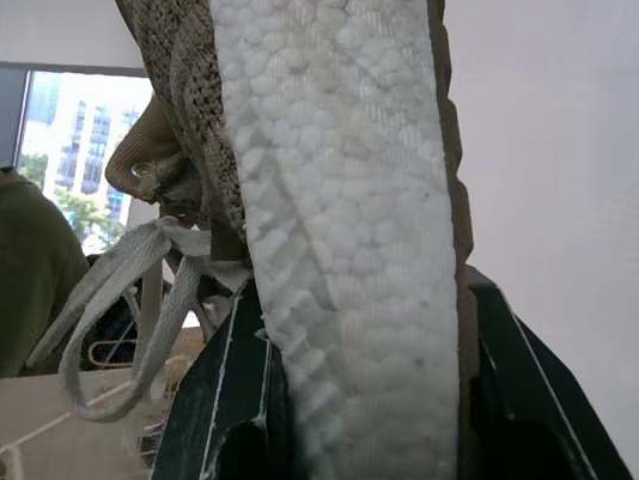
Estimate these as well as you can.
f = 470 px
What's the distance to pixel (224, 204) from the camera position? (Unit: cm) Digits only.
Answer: 8.1
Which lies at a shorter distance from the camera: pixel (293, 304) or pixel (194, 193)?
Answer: pixel (293, 304)
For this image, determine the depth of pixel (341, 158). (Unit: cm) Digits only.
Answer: 6.2
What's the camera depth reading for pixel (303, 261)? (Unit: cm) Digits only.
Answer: 6.1
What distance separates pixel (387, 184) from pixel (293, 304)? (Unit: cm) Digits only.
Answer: 2.0
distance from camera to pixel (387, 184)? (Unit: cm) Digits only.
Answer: 6.1
